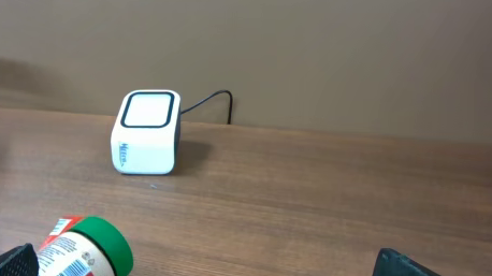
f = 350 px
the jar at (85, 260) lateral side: left
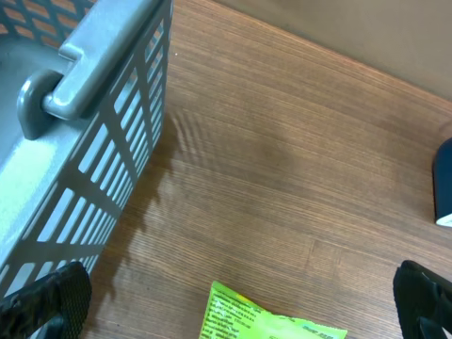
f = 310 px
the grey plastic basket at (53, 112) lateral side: left
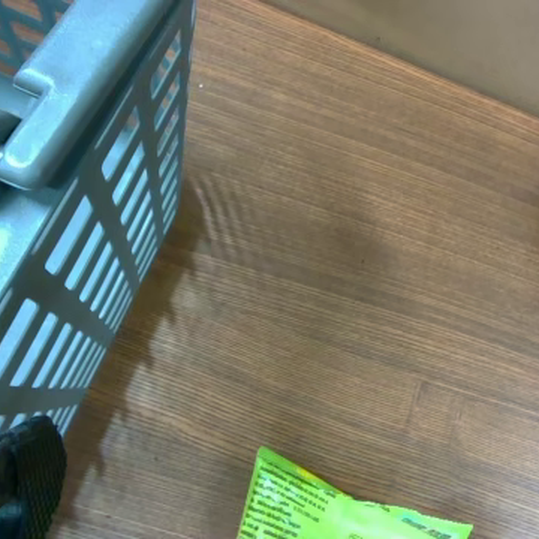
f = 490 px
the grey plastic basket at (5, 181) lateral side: left
